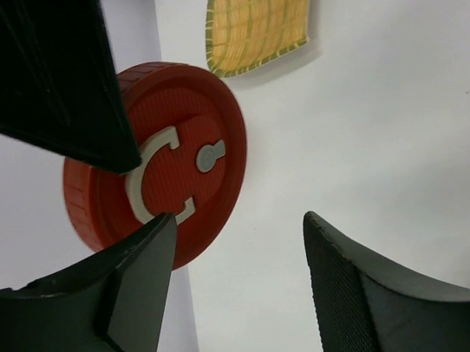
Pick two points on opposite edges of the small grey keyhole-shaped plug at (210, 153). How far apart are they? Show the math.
Real span ≈ 2.1 cm
Edges: (197, 167), (223, 141)
Span in the image = √((223 − 197)² + (167 − 141)²) = 37 px
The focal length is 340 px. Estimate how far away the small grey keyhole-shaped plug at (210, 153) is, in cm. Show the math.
Distance from the camera = focal length × real span ÷ span in the image = 340 × 2.1 ÷ 37 = 19.3 cm
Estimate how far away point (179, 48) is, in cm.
68.5
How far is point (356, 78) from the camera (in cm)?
36.6
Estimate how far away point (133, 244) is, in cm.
10.4
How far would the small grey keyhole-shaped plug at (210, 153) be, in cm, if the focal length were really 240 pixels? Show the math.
Distance from the camera = focal length × real span ÷ span in the image = 240 × 2.1 ÷ 37 = 13.6 cm
